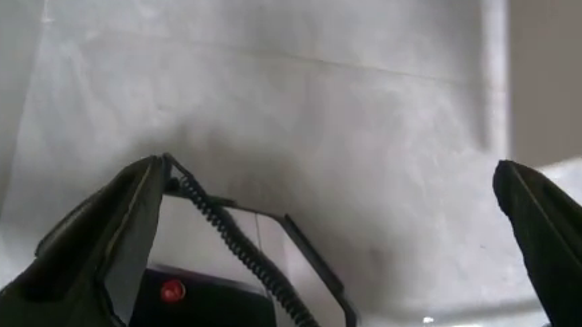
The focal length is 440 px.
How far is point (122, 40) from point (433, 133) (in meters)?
0.607

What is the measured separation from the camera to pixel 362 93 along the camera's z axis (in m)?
0.762

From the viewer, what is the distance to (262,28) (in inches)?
31.97

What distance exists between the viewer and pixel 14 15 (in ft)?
2.695

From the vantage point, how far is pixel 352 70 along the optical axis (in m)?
0.771

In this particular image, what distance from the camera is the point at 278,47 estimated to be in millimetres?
802

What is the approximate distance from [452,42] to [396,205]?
11.49 inches

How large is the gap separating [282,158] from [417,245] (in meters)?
0.274

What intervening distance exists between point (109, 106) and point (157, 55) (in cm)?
13.5

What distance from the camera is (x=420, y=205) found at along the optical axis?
723mm

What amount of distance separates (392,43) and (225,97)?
30.9cm

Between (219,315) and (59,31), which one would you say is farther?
(59,31)

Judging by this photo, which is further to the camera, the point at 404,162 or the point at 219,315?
the point at 404,162

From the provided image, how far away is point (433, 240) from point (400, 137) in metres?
0.180

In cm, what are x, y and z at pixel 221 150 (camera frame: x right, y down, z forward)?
(-12.5, -2.2, 80.0)

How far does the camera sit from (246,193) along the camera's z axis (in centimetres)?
78.2

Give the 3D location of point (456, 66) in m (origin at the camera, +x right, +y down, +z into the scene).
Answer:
(0.277, -0.163, 0.737)

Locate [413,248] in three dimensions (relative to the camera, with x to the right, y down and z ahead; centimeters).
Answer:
(20.3, 14.1, 71.8)

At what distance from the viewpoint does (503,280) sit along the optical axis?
686 mm

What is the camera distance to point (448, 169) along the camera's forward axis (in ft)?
2.366

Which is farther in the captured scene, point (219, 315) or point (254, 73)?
point (254, 73)
